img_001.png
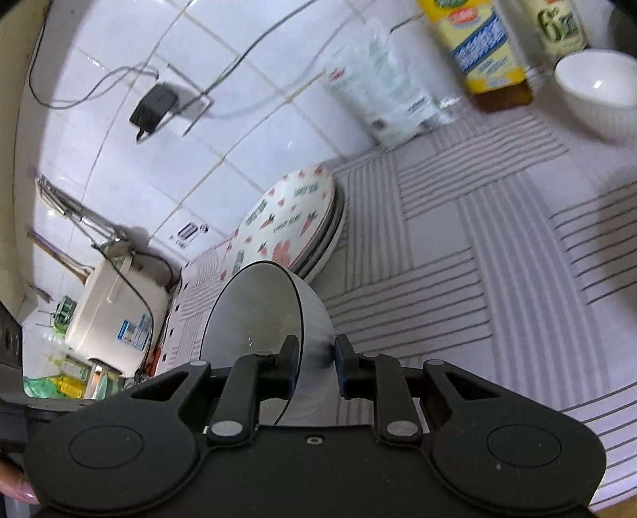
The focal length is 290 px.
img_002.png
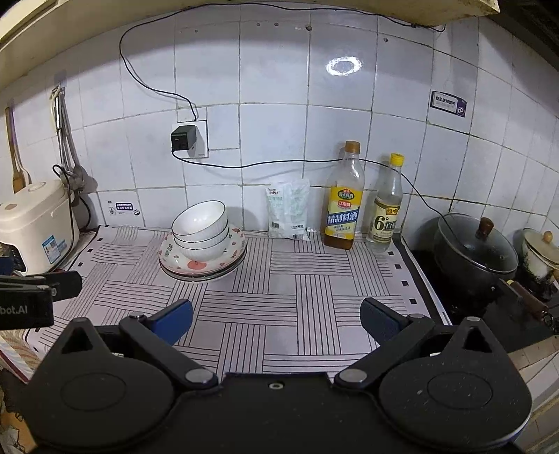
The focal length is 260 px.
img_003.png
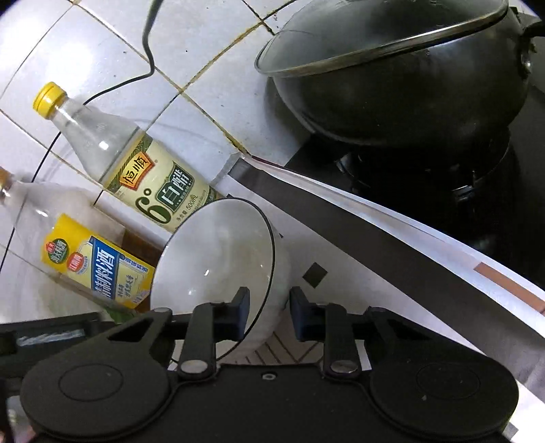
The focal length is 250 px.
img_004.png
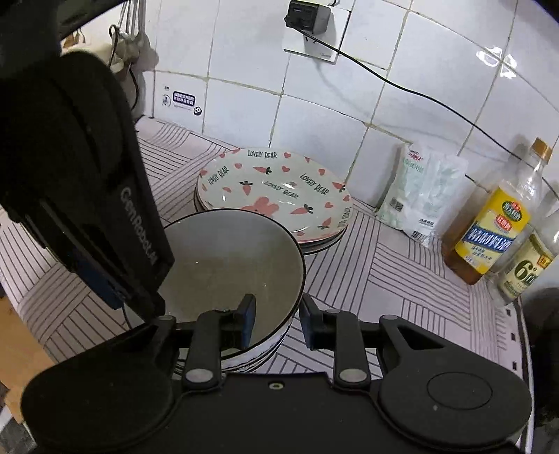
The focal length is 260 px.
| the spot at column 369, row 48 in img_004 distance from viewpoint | 277 millimetres |
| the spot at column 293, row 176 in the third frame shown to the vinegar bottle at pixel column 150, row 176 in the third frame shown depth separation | 55 millimetres |
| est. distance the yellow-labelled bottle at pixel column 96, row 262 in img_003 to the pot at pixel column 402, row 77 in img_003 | 299 millimetres |
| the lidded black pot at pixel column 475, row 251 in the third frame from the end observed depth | 478 millimetres |
